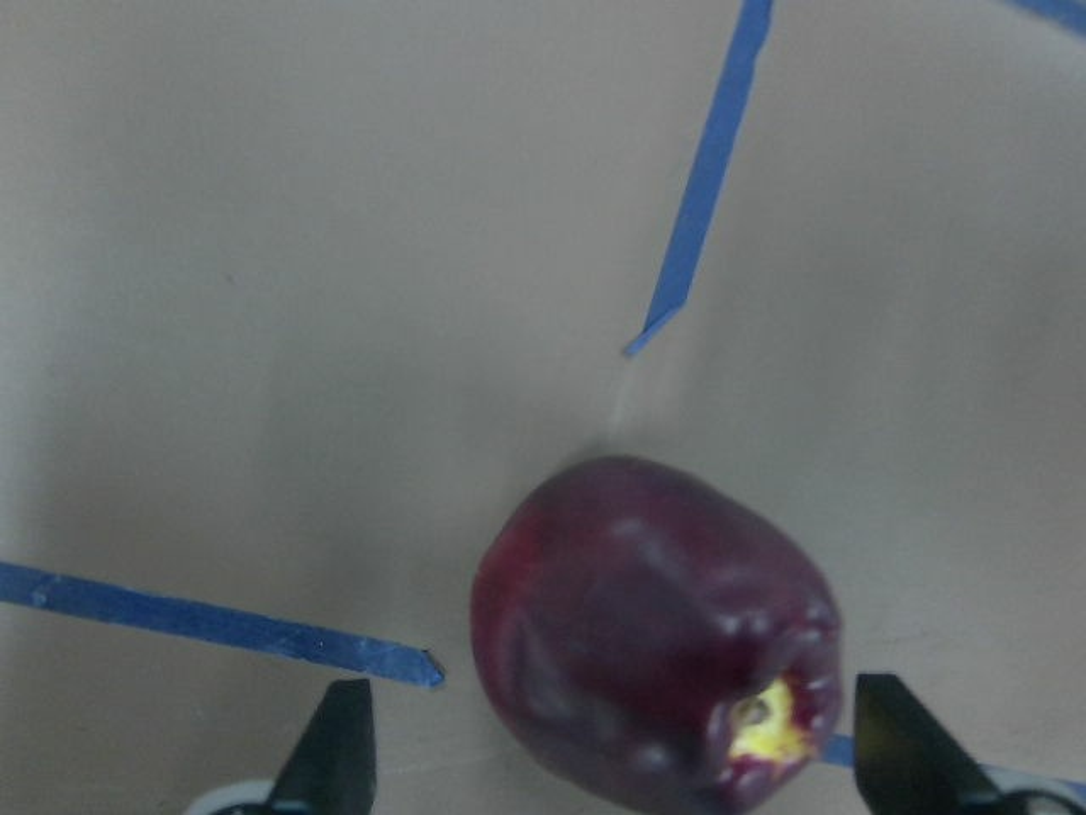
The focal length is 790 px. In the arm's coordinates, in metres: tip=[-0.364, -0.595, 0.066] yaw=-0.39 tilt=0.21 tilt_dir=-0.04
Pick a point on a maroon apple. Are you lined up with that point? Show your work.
Maroon apple: at (654, 586)
Going straight down, the gripper lands at: (583, 656)
Offset right in the image ~ 0.018 m
Offset up in the image ~ 0.015 m
Image right, in the arm's axes = (cos(yaw), sin(yaw)) = (cos(-0.39), sin(-0.39)) = (0.925, -0.380)
Image up, in the arm's axes = (-sin(yaw), cos(yaw)) = (0.380, 0.925)
Move = offset right * image right + offset up * image up = 0.018 * (0.925, -0.380) + 0.015 * (0.380, 0.925) = (0.022, 0.007) m
Target = tip + move = (-0.364, -0.595) + (0.022, 0.007) = (-0.342, -0.588) m
Length of the move = sqrt(0.022**2 + 0.007**2) = 0.023 m
Lined up (within 0.02 m)? 0.023 >= 0.02, so no
